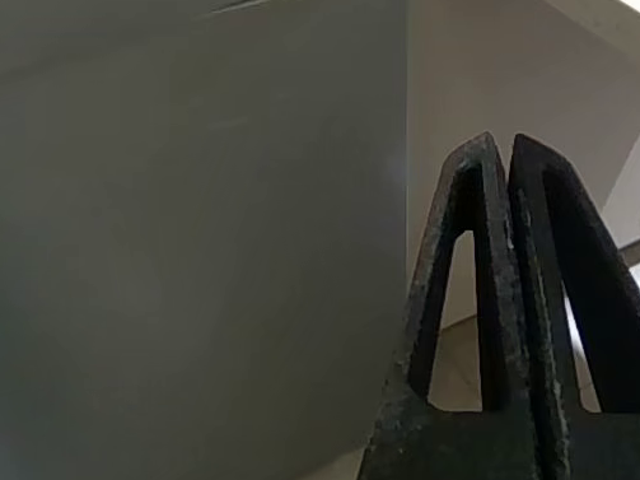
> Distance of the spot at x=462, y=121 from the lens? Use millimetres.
1072 mm
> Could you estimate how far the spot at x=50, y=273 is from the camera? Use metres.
0.83 m
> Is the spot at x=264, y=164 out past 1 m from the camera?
No
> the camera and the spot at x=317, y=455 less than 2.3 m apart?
Yes
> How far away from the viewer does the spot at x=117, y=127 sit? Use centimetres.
76 cm
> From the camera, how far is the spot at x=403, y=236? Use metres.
1.01 m
